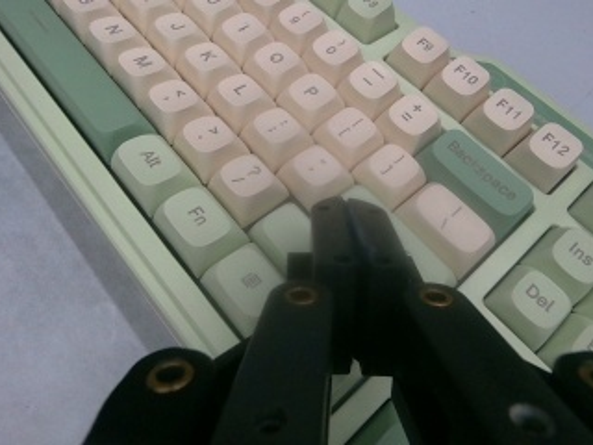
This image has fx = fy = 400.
I'm trying to figure out if the point at (130, 152) or the point at (338, 82) is closer to the camera. Which?
=> The point at (130, 152) is in front.
What is the distance between the point at (93, 314) and the point at (378, 266), measured point to point in centimetres?
=> Best guess: 9.1 centimetres.
Tell me how far it is between the point at (391, 327) and the point at (149, 125). I need it in centimetres.
=> Roughly 9.5 centimetres in a straight line.
The point at (149, 125) and the point at (391, 327): which of them is farther from the lens?
=> Farther: the point at (149, 125)
i need the depth for the point at (378, 266)
I need it in centimetres.
=> About 7.5 centimetres from the camera.
